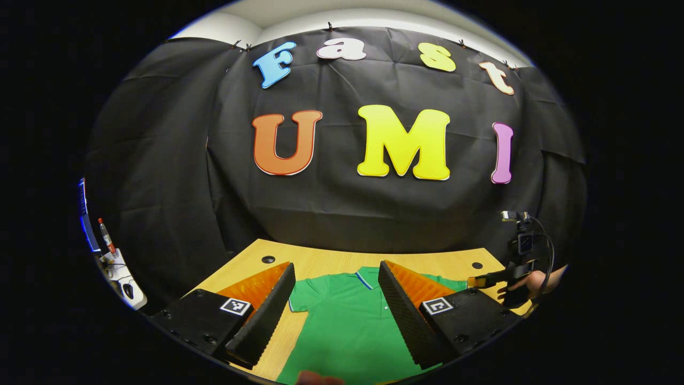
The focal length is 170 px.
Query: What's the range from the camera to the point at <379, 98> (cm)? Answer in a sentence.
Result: From the viewpoint of this photo, the point at <379, 98> is 50.3 cm away.
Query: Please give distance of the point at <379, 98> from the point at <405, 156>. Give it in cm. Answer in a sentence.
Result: The estimated distance from the point at <405, 156> to the point at <379, 98> is 25.9 cm.
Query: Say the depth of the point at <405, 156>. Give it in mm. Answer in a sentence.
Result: Seen from the camera, the point at <405, 156> lies at a depth of 532 mm.
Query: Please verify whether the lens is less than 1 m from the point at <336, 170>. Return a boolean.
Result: True
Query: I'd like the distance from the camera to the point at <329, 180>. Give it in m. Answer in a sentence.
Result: Measured from the camera, the point at <329, 180> is 0.593 m away.
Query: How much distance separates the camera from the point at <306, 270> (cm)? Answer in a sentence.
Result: The estimated depth of the point at <306, 270> from the camera is 50.4 cm.
